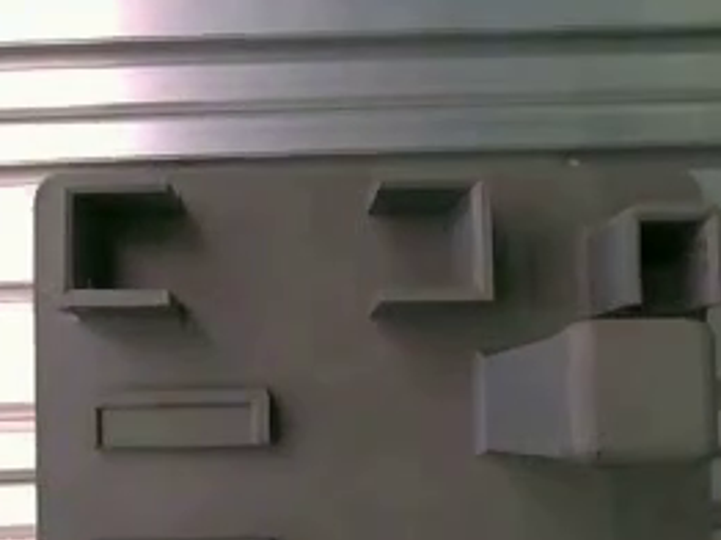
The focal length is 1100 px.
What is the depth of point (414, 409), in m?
0.352
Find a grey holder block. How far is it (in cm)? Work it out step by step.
Pixel: (609, 392)
Endpoints: (594, 323), (594, 461)
Apparent size = 461 - 323 = 138 px
Real size ≈ 2.7 cm
Depth = focal length * real size / apparent size = 1100 * 2.7 / 138 = 21.5 cm
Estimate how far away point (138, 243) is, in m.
0.354
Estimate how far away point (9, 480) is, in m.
0.357
